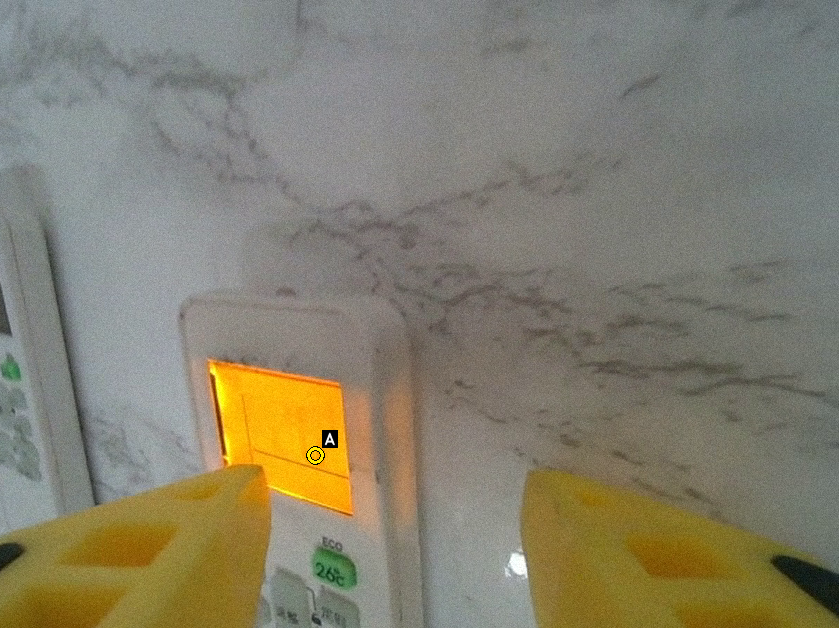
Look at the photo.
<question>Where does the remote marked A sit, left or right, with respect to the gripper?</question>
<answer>left</answer>
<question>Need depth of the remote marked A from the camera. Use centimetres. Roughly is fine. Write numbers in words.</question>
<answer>eleven centimetres</answer>
